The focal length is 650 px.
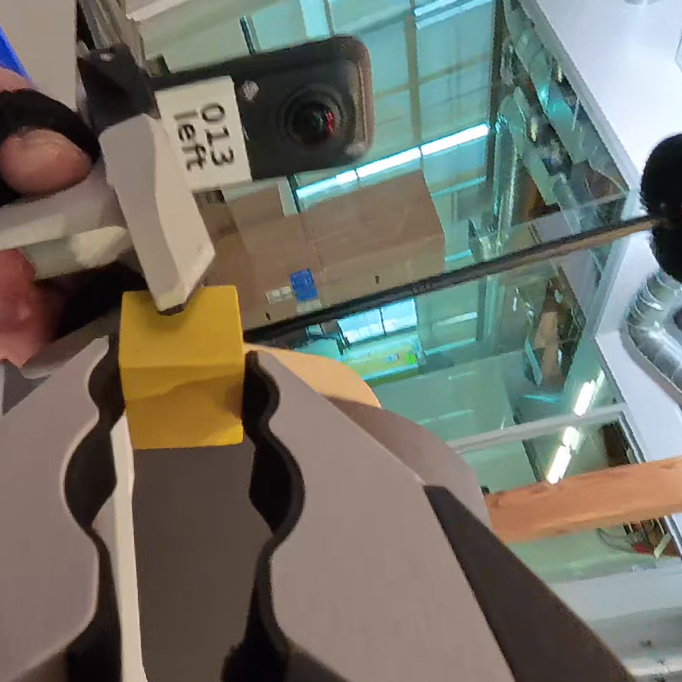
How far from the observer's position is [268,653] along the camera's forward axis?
0.068 metres

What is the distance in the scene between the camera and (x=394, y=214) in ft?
13.953

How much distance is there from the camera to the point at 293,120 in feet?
0.831

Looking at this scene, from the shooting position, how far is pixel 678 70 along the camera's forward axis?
3818mm

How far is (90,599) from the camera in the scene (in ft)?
0.220

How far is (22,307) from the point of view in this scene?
0.187m

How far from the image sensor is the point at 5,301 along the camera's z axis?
184mm

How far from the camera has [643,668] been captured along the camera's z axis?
3970 mm

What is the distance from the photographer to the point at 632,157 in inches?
141.72
